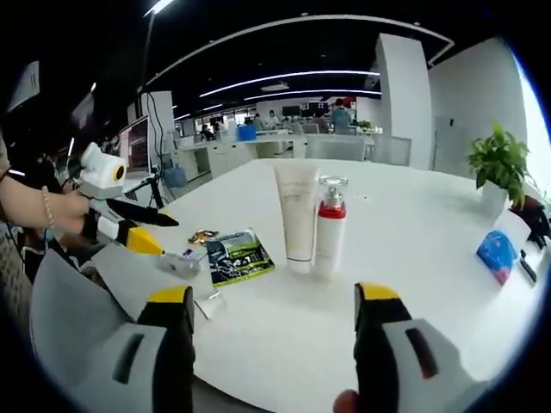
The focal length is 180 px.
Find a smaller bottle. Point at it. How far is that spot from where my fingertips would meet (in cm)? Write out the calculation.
Where the fingertips would meet: at (288, 279), depth ~ 12.8 cm
Smaller bottle: at (331, 214), depth ~ 22.8 cm
Forward = object depth - fingertip depth = 22.8 - 12.8 = 10.0 cm
Right of the fingertips ~ 6.4 cm
Down from the fingertips ~ -4.4 cm
Total distance = sqrt(forward**2 + right**2 + down**2) = sqrt(10.0**2 + 6.4**2 + (-4.4)**2) = 12.7 cm
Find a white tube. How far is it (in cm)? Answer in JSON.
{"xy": [295, 175], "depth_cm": 23.3}
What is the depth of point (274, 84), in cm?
489.4
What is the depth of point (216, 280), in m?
0.294
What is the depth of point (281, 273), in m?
0.303
